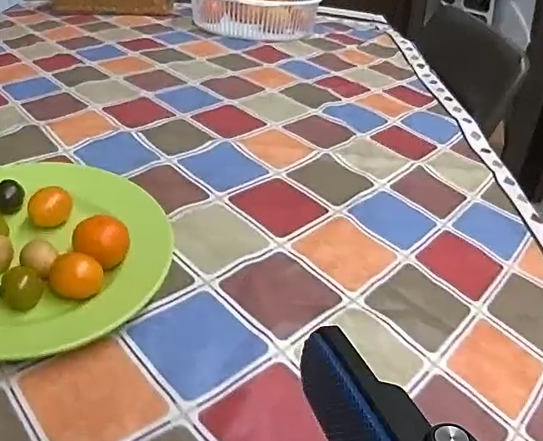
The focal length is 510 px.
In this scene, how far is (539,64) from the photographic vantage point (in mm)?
1753

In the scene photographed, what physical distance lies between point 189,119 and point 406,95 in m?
0.342

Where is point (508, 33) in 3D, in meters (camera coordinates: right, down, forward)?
(1.033, -0.723, 1.883)

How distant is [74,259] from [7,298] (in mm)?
50

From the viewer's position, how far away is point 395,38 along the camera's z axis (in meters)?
0.952

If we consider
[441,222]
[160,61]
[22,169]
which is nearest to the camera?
[22,169]

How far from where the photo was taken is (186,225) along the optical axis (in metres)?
0.405

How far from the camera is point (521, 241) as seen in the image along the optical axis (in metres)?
0.454

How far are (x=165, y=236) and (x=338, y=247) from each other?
0.139 metres

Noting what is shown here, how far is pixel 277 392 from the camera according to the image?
290 millimetres

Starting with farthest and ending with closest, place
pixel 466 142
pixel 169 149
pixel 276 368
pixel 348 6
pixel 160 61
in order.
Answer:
pixel 348 6
pixel 160 61
pixel 466 142
pixel 169 149
pixel 276 368

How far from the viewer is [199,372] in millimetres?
291

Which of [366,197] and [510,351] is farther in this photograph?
[366,197]

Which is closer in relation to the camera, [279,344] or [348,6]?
[279,344]

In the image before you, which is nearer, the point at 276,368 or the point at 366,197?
the point at 276,368

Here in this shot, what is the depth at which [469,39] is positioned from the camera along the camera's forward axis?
770 mm

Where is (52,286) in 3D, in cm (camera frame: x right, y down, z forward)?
(-13.8, 4.4, 30.5)

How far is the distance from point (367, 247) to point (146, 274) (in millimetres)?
184

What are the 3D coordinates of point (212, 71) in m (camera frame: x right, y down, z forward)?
(-0.078, -0.212, 0.707)

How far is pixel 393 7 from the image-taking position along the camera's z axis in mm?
2373

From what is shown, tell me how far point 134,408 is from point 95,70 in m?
0.544

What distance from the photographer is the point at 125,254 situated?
1.108 feet

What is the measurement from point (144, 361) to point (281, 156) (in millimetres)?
289
